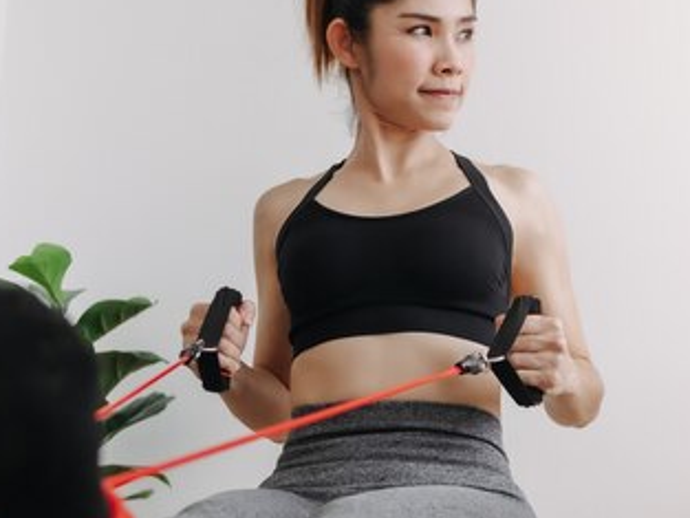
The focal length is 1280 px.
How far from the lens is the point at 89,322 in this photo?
105 inches

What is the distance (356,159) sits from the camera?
6.25 feet

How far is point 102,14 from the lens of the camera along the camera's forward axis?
3.17 meters

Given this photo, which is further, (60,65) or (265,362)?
(60,65)

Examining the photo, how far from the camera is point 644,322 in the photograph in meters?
2.61

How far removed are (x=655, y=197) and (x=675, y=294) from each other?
21 centimetres

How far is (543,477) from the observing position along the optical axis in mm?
2616

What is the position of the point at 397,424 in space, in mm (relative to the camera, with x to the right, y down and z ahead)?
(63, 198, 1529)

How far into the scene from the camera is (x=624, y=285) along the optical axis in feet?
8.65

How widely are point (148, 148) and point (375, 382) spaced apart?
1586mm

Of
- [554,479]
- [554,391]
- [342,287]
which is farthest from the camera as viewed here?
[554,479]

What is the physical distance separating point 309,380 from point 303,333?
0.09 meters

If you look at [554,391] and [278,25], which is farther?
[278,25]

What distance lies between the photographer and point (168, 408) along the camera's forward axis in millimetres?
2868

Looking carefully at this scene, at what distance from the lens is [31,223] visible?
3.12 meters

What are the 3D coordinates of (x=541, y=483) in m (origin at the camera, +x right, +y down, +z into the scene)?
(0.40, 0.46, 2.61)

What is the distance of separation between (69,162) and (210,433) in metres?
0.77

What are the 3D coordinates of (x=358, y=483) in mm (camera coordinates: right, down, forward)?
(15, 261, 1481)

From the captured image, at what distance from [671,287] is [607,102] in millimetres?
427

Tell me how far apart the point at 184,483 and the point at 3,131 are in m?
1.00

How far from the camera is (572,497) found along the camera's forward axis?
8.48 feet

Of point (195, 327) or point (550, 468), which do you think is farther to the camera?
point (550, 468)

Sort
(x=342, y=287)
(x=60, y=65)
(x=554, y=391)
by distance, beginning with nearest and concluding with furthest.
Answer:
(x=554, y=391)
(x=342, y=287)
(x=60, y=65)
